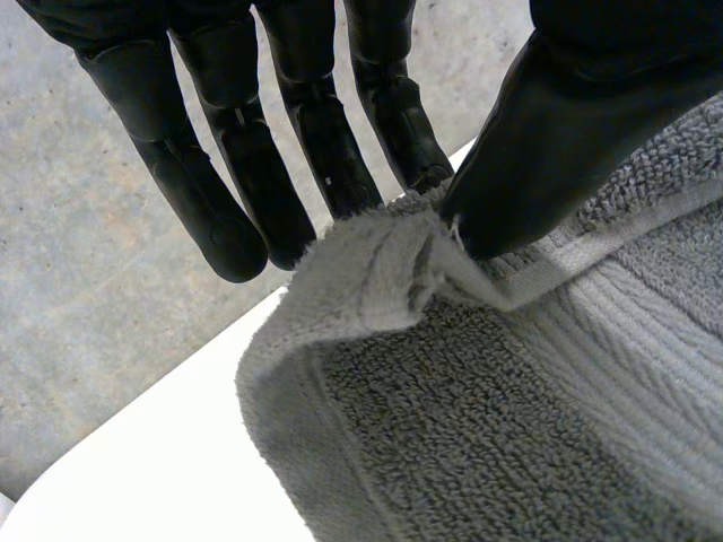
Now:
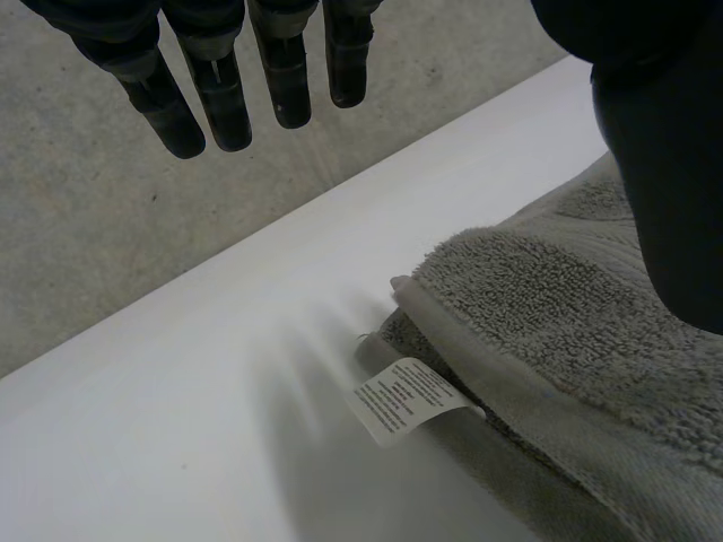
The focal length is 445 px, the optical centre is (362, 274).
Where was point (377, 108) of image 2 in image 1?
[454, 91]
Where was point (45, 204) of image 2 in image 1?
[123, 233]
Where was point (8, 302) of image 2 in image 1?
[92, 346]
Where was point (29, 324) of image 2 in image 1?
[115, 369]
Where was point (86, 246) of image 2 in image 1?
[168, 275]
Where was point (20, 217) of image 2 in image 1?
[99, 250]
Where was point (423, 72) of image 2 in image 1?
[496, 47]
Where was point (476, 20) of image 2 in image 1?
out of view
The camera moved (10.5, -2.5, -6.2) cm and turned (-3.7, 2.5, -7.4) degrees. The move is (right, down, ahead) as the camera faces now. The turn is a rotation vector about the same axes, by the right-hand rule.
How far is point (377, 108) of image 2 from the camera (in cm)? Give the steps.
Same point in image 1: (454, 91)
Lens distortion: small
Without the rotation = (454, 91) rotated by (3.7, -2.5, 7.4) degrees = (461, 71)
Parallax in x = 461 - 377 = 84 px
Pixels from centre = 461 - 362 = 99 px
Depth = (focal length · move right - pixels from centre · move ahead) / parallax = (445 · 10.5 - 99 · (-6.2)) / 84 = (4672.5 - (-613.8)) / 84 = 5286.3 / 84 = 62.9 cm
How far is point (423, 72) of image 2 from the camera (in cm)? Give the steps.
Same point in image 1: (496, 47)
Lens distortion: small
Without the rotation = (496, 47) rotated by (3.7, -2.5, 7.4) degrees = (510, 32)
Parallax in x = 510 - 423 = 87 px
Pixels from centre = 510 - 362 = 148 px
Depth = (focal length · move right - pixels from centre · move ahead) / parallax = (445 · 10.5 - 148 · (-6.2)) / 87 = (4672.5 - (-917.6)) / 87 = 5590.1 / 87 = 64.3 cm
